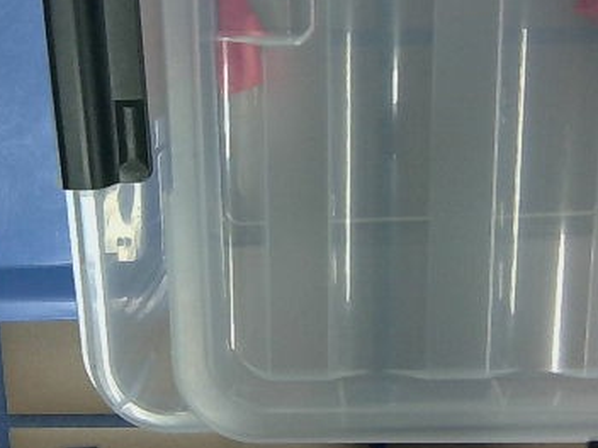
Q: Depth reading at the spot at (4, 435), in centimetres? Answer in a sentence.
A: The picture puts the spot at (4, 435) at a depth of 50.7 centimetres.
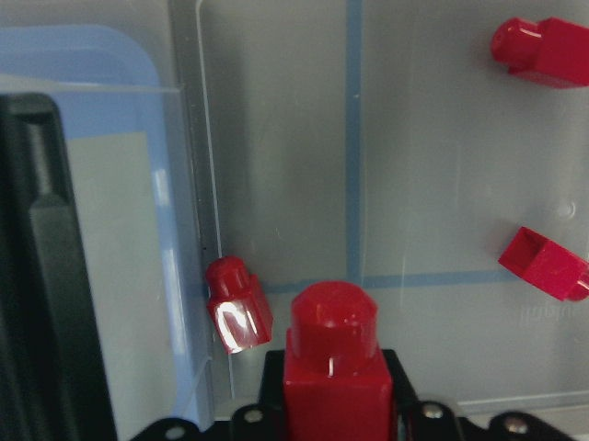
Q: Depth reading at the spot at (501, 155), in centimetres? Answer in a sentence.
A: The picture puts the spot at (501, 155) at a depth of 29.2 centimetres.
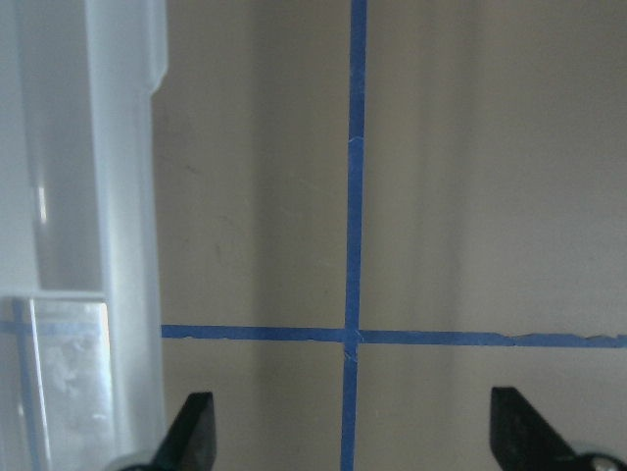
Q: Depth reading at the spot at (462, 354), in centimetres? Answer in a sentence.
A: The picture puts the spot at (462, 354) at a depth of 32.6 centimetres.
